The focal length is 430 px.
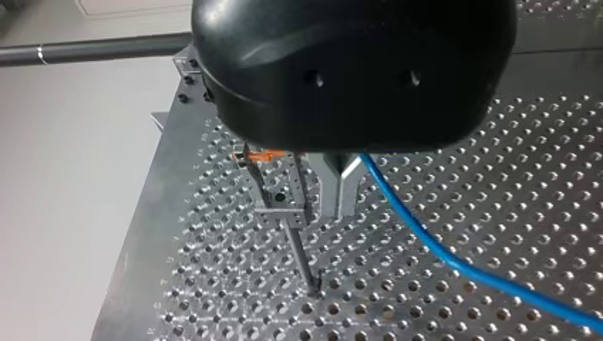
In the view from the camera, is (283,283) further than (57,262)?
No

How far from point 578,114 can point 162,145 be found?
405 millimetres

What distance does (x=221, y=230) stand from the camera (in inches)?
15.03

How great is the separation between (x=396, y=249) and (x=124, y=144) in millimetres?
1333

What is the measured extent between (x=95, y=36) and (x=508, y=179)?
6.183 ft

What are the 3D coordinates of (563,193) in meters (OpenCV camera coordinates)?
(0.210, 0.008, 0.354)

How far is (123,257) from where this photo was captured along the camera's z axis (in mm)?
381

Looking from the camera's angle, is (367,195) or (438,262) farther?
(367,195)

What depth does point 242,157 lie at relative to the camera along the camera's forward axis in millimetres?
213

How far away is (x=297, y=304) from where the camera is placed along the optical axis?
1.096ft

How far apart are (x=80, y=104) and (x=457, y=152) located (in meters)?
1.589

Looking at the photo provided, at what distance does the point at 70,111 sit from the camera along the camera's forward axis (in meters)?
1.605

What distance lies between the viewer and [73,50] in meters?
0.632

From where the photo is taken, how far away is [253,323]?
13.01 inches

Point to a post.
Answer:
(299, 249)

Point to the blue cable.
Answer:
(433,243)

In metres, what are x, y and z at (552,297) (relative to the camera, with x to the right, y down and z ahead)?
(0.175, 0.081, 0.309)

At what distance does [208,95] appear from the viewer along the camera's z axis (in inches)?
18.89

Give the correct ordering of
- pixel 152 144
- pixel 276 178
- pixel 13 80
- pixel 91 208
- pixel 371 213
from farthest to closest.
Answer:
pixel 13 80 → pixel 152 144 → pixel 91 208 → pixel 276 178 → pixel 371 213
